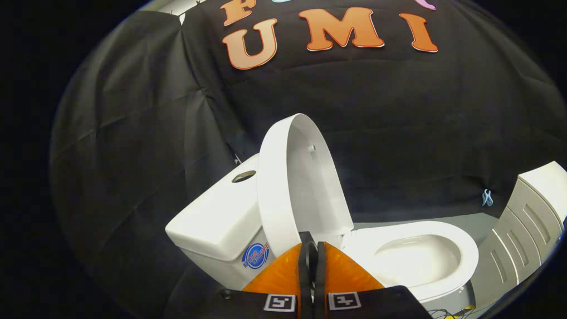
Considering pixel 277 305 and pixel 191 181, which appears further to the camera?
pixel 191 181

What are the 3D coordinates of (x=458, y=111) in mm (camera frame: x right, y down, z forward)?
(953, -347, 631)

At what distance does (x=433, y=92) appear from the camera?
65.7cm

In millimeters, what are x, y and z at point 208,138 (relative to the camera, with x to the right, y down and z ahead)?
(-447, -143, 1008)

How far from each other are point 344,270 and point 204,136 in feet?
3.455

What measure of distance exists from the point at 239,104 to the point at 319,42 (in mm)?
620

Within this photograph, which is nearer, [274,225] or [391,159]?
[274,225]

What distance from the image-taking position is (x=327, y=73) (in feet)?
2.683

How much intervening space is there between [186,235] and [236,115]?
1.029 m

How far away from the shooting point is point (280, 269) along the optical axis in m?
0.095

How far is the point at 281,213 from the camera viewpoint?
5.19 inches

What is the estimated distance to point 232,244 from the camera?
6.87 inches

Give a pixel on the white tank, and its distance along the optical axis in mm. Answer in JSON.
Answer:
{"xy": [218, 220], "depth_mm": 200}

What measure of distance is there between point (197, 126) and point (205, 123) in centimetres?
6.3

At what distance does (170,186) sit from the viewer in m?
0.794

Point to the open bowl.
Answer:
(424, 254)

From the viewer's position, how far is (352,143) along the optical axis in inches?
37.30

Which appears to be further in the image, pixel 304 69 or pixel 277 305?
pixel 304 69

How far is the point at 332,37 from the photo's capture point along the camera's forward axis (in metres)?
0.718
